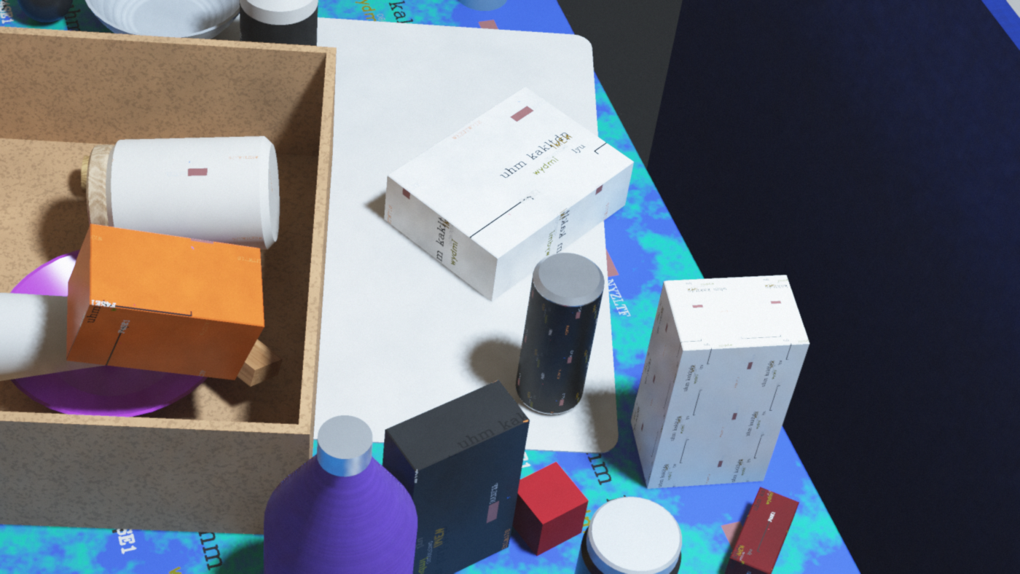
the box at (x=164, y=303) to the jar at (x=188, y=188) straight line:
0.17 m.
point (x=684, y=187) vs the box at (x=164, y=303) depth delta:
0.83 m.
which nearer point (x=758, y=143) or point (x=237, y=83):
Point (x=237, y=83).
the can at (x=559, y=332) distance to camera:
1.33 m.
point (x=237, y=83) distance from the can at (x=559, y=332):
0.37 m.
